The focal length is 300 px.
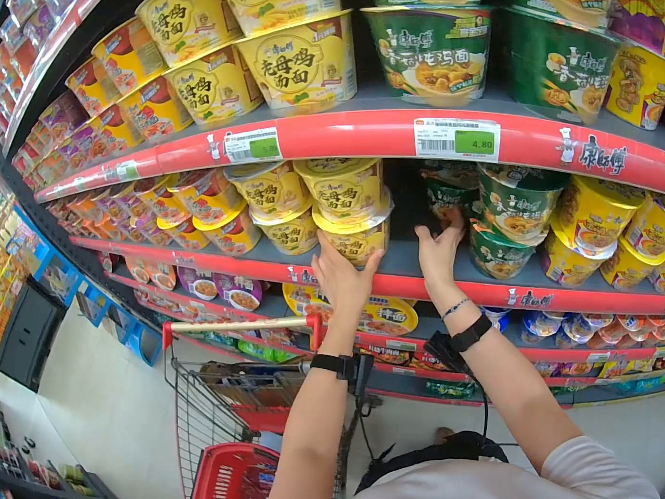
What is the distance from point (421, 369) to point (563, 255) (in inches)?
26.18

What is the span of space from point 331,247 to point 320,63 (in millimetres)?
308

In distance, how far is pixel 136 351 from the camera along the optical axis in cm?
148.1

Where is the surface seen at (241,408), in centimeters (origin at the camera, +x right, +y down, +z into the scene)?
(-28.7, 48.8, 78.4)

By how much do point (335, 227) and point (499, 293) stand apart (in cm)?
29.5

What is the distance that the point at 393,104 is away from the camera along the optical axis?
268 millimetres

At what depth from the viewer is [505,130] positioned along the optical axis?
0.23 m

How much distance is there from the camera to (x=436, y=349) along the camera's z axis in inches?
15.72

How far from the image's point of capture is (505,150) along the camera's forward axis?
236 millimetres

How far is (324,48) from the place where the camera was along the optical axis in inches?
9.32

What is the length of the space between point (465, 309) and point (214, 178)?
44.9 centimetres

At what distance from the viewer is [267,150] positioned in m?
0.33

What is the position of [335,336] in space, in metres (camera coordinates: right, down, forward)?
(0.004, 0.128, 0.420)

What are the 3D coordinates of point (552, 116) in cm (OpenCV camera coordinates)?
(20.7, -12.9, 20.1)

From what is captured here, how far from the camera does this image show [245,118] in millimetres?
345

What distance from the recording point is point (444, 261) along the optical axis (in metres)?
0.40
